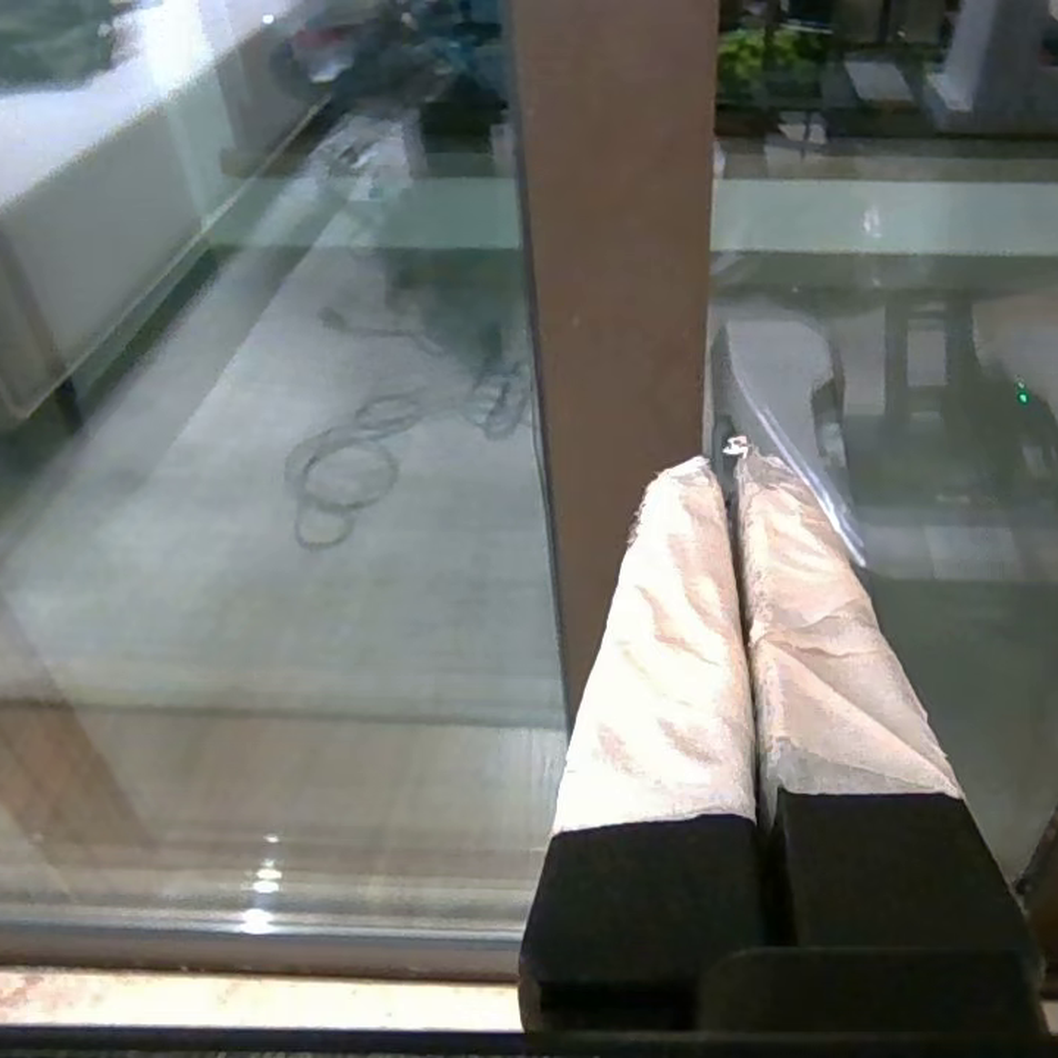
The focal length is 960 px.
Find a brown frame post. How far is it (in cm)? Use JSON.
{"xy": [614, 60], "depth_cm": 35.0}
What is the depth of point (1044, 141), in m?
0.416
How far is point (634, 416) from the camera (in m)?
0.463
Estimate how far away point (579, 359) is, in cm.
44.0
